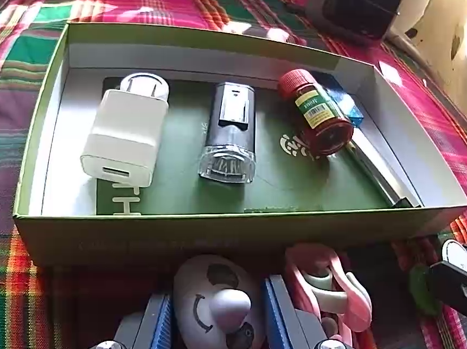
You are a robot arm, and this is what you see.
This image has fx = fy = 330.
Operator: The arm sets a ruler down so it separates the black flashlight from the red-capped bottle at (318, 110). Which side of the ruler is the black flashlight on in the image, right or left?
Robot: Left
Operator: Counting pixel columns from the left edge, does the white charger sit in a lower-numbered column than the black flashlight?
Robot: Yes
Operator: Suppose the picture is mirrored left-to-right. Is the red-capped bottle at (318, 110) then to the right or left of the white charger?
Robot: Left
